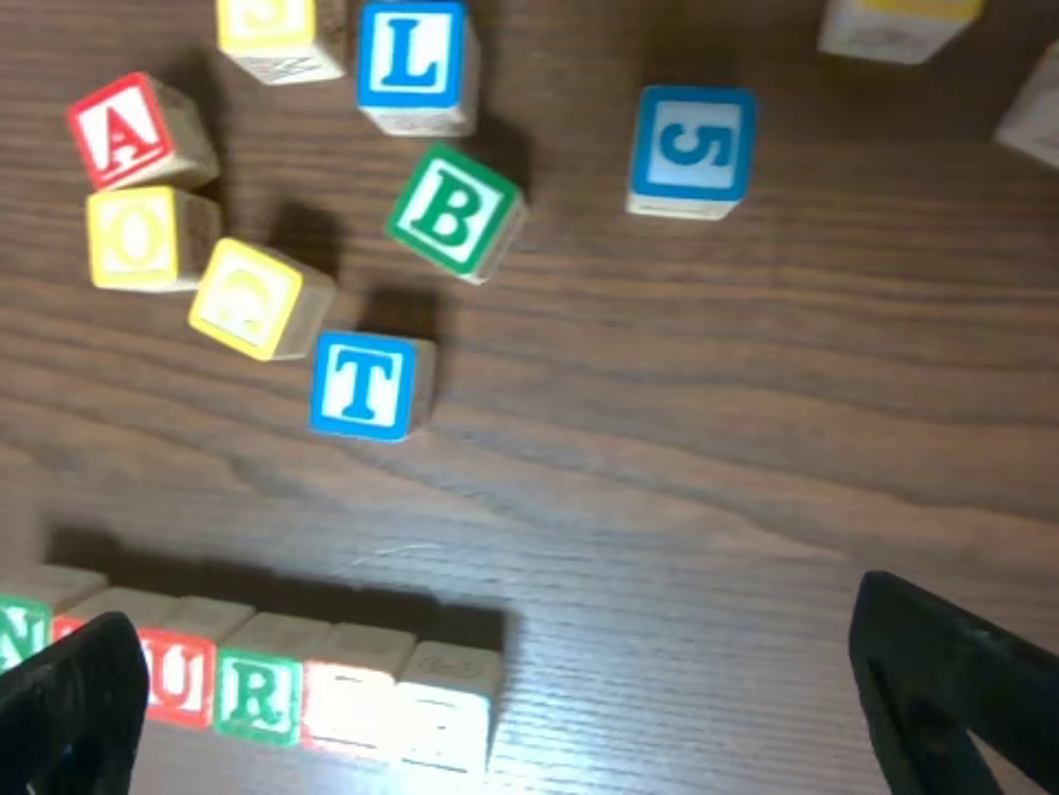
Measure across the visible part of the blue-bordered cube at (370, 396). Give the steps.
True size ≈ 3.0 cm
Edges: (366, 437), (377, 336)
Size in the image = √((377 − 366)² + (437 − 336)²) = 102 px
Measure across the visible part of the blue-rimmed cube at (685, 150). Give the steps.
True size ≈ 3.1 cm
Edges: (635, 145), (752, 157)
Size in the image = √((752 − 635)² + (157 − 145)²) = 118 px
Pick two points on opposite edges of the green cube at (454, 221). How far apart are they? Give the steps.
True size ≈ 3.1 cm
Edges: (431, 261), (486, 168)
Size in the image = √((486 − 431)² + (261 − 168)²) = 108 px
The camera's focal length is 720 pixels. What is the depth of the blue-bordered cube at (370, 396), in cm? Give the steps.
Depth = focal length × true size ÷ size in the image = 720 × 3.0 ÷ 102 = 21.2 cm
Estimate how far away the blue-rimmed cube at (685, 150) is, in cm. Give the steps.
Depth = focal length × true size ÷ size in the image = 720 × 3.1 ÷ 118 = 18.9 cm
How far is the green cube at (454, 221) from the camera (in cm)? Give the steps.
Depth = focal length × true size ÷ size in the image = 720 × 3.1 ÷ 108 = 20.7 cm
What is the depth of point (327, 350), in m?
0.22
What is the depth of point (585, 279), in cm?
23.1
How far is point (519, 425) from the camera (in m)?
0.24
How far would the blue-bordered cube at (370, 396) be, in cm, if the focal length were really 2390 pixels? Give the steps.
Depth = focal length × true size ÷ size in the image = 2390 × 3.0 ÷ 102 = 70.3 cm
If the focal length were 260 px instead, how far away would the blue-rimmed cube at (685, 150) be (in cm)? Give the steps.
Depth = focal length × true size ÷ size in the image = 260 × 3.1 ÷ 118 = 6.8 cm
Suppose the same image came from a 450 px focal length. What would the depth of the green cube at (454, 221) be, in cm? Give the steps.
Depth = focal length × true size ÷ size in the image = 450 × 3.1 ÷ 108 = 12.9 cm
